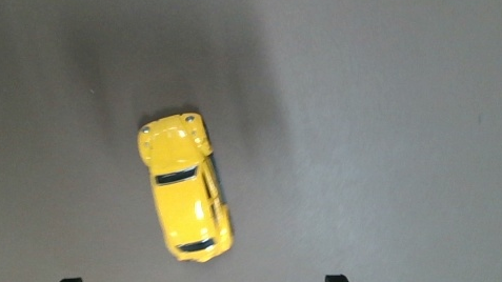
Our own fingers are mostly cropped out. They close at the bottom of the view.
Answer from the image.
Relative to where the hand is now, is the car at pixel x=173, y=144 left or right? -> Left.
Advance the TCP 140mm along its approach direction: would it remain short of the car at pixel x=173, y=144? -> No.
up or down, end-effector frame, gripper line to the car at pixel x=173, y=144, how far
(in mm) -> Up by 41mm.
